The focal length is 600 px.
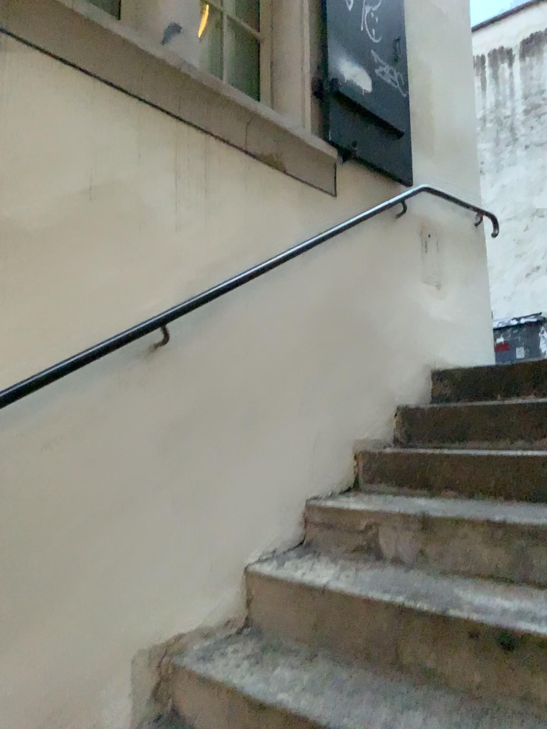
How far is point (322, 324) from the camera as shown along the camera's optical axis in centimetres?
231

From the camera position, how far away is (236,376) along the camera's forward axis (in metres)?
1.96

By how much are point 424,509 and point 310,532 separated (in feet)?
1.37

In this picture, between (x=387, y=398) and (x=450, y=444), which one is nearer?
(x=450, y=444)

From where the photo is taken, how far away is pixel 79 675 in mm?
1431

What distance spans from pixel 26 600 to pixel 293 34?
2.28m

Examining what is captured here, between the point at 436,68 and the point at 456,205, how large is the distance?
0.74m

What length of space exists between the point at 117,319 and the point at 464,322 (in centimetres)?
201

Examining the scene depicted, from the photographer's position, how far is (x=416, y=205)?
2936mm

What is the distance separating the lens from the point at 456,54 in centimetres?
345

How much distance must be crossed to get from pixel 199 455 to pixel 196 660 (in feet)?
1.81

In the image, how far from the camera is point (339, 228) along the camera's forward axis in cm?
246

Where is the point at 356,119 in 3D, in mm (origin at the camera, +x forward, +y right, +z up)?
(2572, 357, 1010)

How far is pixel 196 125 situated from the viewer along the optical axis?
1952 mm

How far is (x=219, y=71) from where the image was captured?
2.39 m

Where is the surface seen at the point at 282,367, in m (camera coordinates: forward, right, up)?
(2.12, 0.03, -0.04)

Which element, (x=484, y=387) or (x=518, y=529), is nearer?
(x=518, y=529)

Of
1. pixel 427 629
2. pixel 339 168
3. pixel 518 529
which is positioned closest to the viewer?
pixel 427 629

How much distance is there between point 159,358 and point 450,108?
251 centimetres

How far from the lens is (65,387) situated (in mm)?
1500

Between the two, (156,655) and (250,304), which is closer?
(156,655)

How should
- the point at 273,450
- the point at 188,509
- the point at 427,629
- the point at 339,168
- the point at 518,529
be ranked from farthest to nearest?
1. the point at 339,168
2. the point at 273,450
3. the point at 188,509
4. the point at 518,529
5. the point at 427,629

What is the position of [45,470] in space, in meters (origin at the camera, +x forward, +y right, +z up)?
(1.44, -0.54, -0.27)
